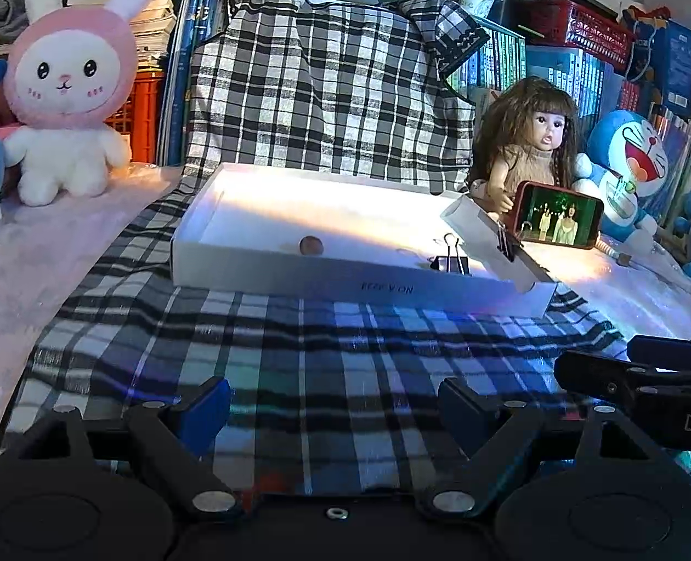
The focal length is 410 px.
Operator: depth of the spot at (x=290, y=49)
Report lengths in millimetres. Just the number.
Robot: 465
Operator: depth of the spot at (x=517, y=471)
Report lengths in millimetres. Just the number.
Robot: 70
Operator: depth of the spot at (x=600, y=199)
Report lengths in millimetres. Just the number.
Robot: 514
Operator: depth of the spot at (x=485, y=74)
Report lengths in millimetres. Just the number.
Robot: 617
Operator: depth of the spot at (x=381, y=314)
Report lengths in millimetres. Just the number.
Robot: 284
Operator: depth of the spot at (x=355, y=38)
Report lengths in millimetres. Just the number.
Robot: 491
